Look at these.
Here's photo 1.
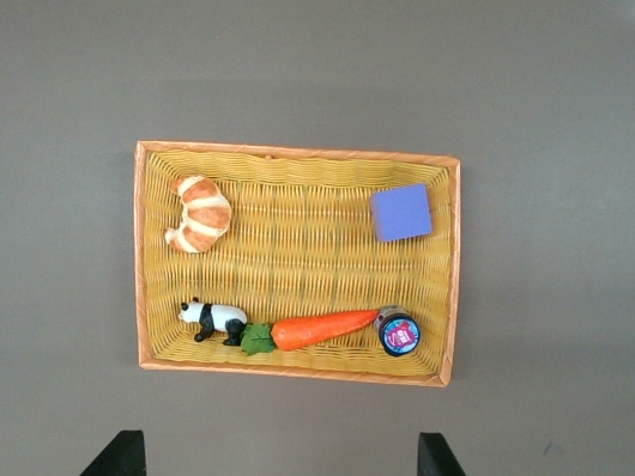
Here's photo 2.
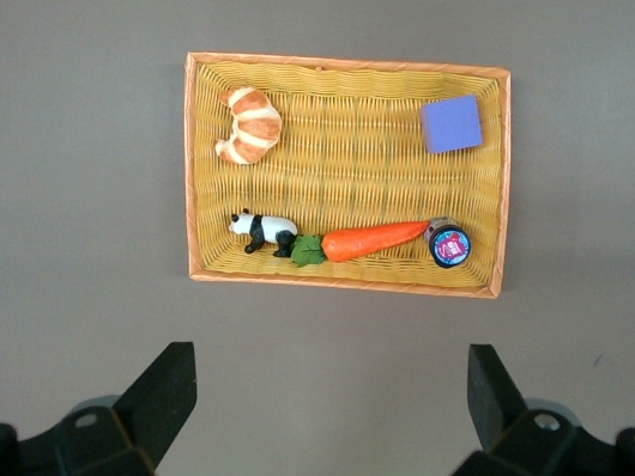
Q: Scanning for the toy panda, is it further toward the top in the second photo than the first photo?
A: yes
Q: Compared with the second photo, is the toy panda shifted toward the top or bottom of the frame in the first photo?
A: bottom
